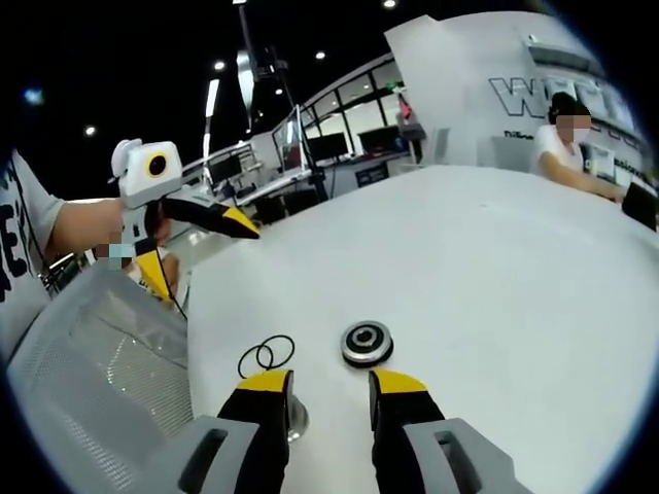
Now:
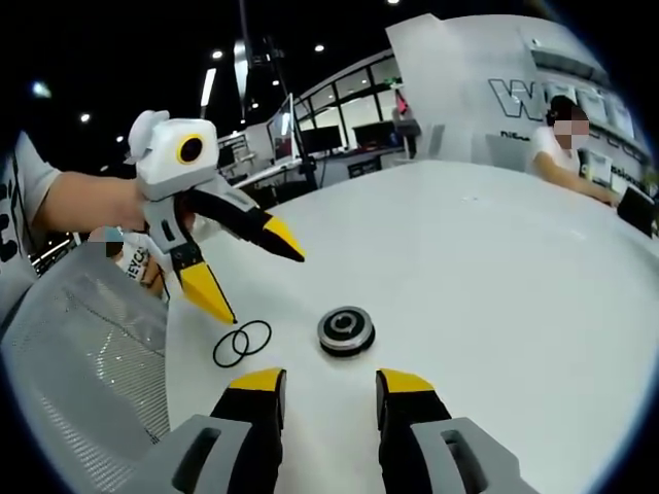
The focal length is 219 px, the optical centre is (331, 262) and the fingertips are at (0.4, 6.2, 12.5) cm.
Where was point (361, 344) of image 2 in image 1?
[380, 357]
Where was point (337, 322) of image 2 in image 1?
[358, 336]
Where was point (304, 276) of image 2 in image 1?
[321, 289]
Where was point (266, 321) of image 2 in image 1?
[288, 336]
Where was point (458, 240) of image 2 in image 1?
[468, 249]
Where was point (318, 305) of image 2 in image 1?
[337, 317]
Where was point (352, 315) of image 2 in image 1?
[372, 329]
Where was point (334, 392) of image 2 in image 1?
[355, 400]
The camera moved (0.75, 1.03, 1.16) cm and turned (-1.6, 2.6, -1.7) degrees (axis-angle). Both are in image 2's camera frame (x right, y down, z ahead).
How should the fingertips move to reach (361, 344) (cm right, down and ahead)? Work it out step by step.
Match in image 1: (380, 357)
Lens distortion: small
Corrected for the turn = (380, 357) rotated by (1.6, -2.6, 1.7) degrees = (366, 350)
Shift in y = 350 - 344 = 6 px, too small to triangulate
Depth ≈ 14.5 cm
Right of the camera ≈ 2.1 cm
Down from the camera ≈ 5.8 cm
Offset = (right, down, depth) - fingertips = (2.1, 5.8, 14.5) - (0.4, 6.2, 12.5) = (1.7, -0.4, 2.0) cm
Between the fingers? no
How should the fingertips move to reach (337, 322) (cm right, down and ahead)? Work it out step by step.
Match in image 1: (358, 336)
Lens distortion: small
Corrected for the turn = (358, 336) rotated by (1.6, -2.6, 1.7) degrees = (346, 330)
Shift in x = 346 - 337 = 9 px, too small to triangulate
Depth ≈ 16.2 cm
Right of the camera ≈ 0.4 cm
Down from the camera ≈ 4.6 cm
Offset = (right, down, depth) - fingertips = (0.4, 4.6, 16.2) - (0.4, 6.2, 12.5) = (0.0, -1.6, 3.7) cm
Between the fingers? no
